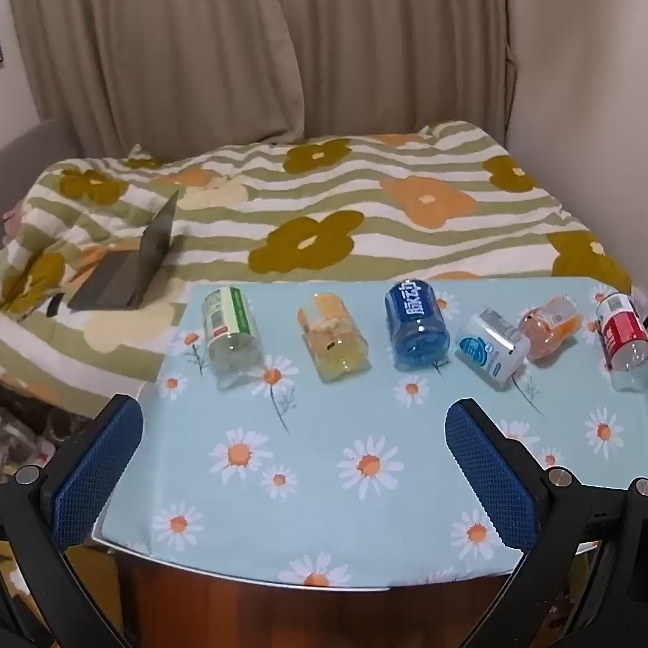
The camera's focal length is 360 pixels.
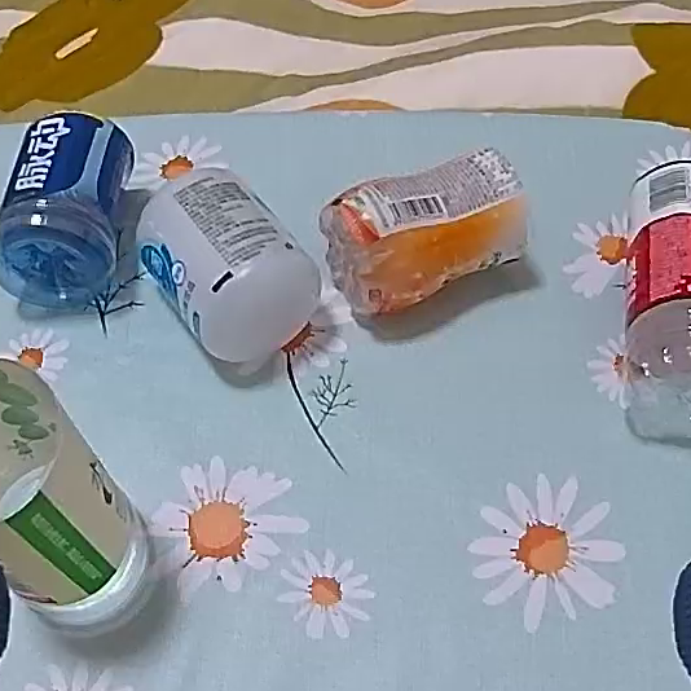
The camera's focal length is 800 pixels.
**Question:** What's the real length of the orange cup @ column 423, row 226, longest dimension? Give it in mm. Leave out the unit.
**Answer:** 95

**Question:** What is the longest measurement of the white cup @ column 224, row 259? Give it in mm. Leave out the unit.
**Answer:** 93

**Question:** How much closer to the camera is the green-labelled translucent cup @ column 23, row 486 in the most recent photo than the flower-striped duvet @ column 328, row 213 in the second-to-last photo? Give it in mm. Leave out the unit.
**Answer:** 748

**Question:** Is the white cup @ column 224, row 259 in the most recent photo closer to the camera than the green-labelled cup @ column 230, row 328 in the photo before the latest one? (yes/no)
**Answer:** Yes.

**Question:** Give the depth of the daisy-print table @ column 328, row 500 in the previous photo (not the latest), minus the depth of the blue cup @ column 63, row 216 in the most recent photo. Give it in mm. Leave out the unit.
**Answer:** -49

